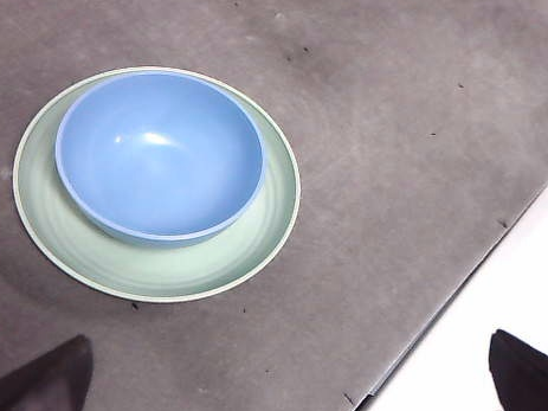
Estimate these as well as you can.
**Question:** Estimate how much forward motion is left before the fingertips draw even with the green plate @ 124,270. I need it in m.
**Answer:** 0.22 m

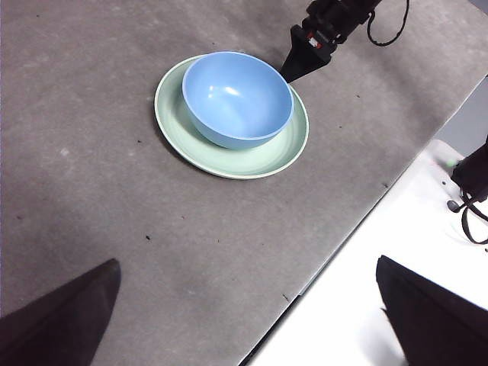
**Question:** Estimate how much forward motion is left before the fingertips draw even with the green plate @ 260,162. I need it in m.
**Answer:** 0.31 m

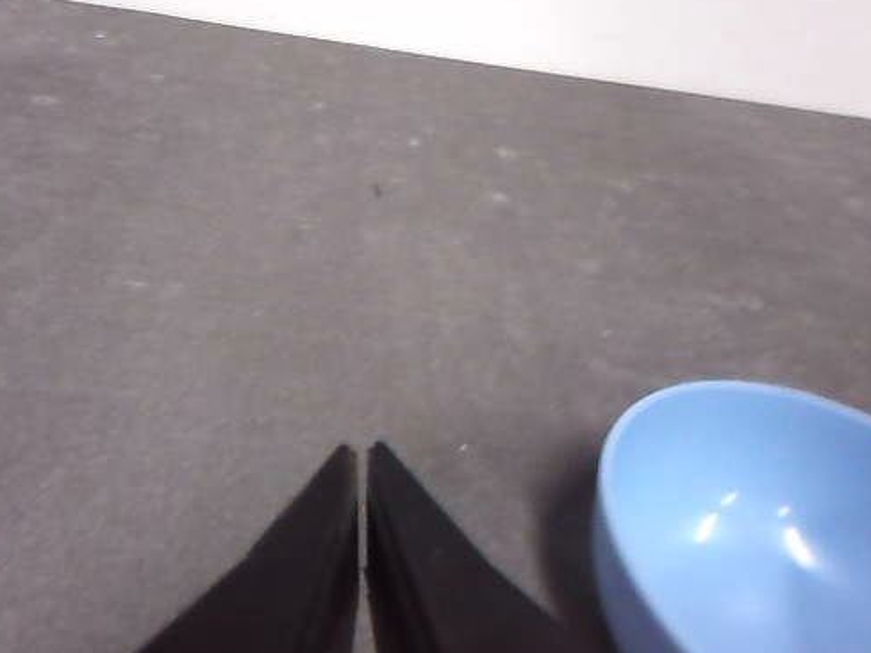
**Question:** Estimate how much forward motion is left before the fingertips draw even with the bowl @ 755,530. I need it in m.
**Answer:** 0.13 m

